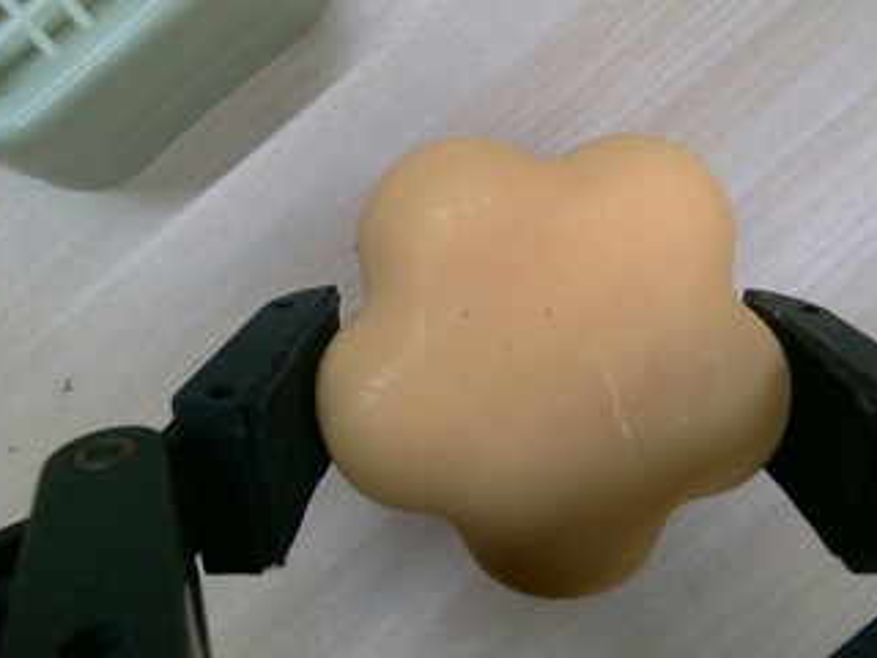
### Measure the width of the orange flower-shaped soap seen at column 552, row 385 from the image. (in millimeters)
58 millimeters

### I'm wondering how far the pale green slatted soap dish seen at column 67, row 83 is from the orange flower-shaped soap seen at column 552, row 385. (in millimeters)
100 millimeters

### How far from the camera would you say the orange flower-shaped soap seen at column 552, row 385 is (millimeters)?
68 millimeters

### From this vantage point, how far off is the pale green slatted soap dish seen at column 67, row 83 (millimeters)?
102 millimeters

